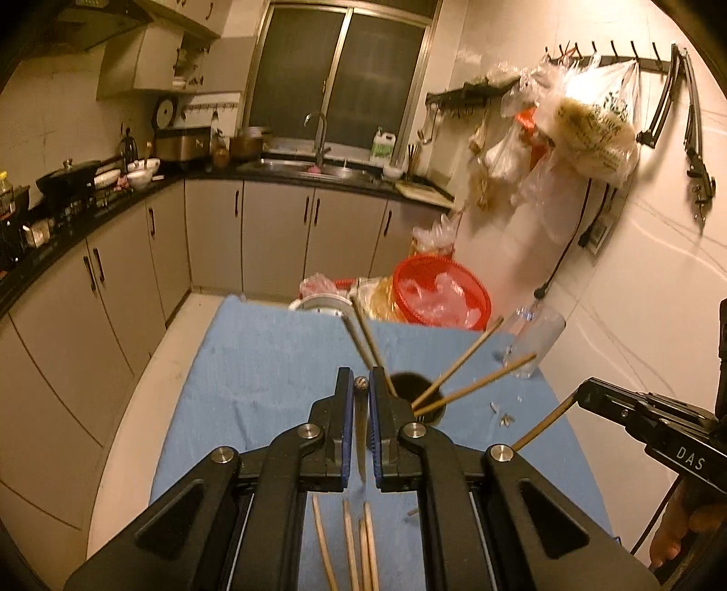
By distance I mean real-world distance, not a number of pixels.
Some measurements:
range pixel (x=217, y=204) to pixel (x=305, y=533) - 5 feet.
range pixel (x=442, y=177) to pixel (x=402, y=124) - 2 feet.
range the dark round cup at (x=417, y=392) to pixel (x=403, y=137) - 6 feet.
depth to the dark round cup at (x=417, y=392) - 1 foot.
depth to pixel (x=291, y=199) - 4 feet.
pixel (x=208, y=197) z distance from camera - 4 feet.
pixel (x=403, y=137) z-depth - 5 feet.
